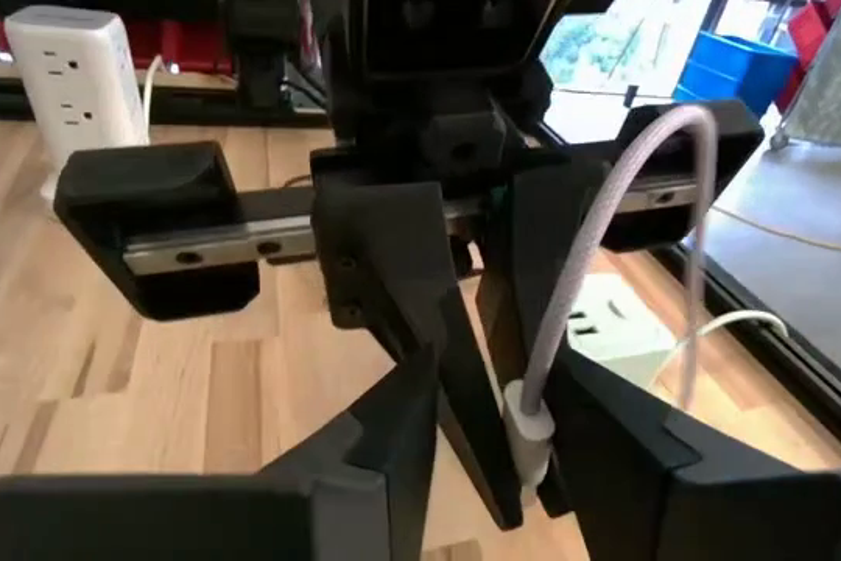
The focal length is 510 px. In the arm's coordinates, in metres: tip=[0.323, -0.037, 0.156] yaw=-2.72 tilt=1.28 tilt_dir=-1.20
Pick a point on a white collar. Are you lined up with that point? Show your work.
White collar: pixel (528, 421)
Where the gripper would land if lowered vertically: (495, 372)
Gap right in the picture ≈ 0.005 m
Gap up in the picture ≈ -0.012 m
Picture right, in the arm's axes = (cos(yaw), sin(yaw)) = (cos(-2.72), sin(-2.72)) = (-0.912, -0.409)
Picture up, in the arm's axes = (-sin(yaw), cos(yaw)) = (0.409, -0.912)
Move = gap right × picture right + gap up × picture up = 0.005 × (-0.912, -0.409) + (-0.012) × (0.409, -0.912) = (-0.009, 0.009) m
New position = tip + move = (0.323, -0.037) + (-0.009, 0.009) = (0.314, -0.028) m
Length of the move = √((-0.009)² + 0.009²) = 0.013 m
Lined up (within 0.02 m)? 0.013 < 0.02, so yes
